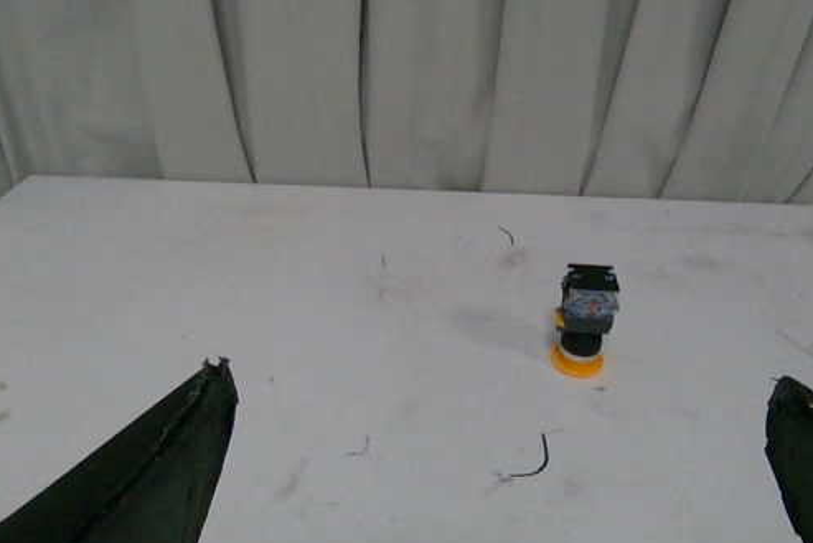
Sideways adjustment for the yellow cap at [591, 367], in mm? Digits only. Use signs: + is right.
104
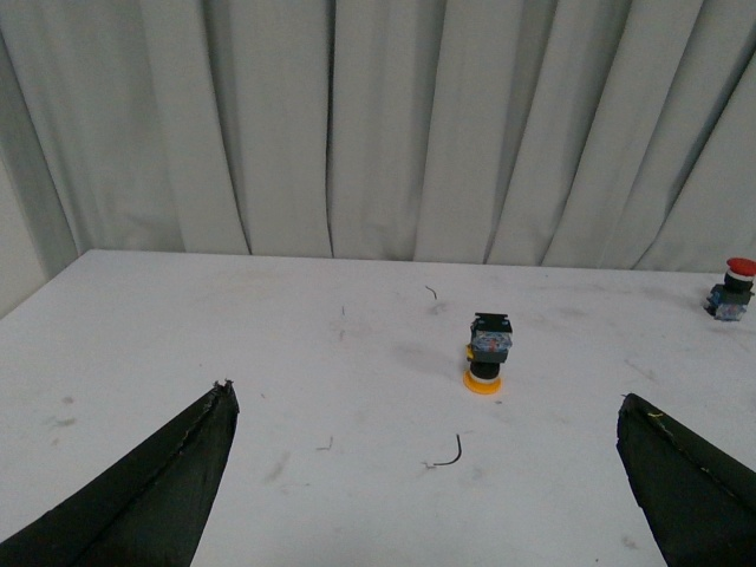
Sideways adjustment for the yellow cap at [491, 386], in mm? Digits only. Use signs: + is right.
104
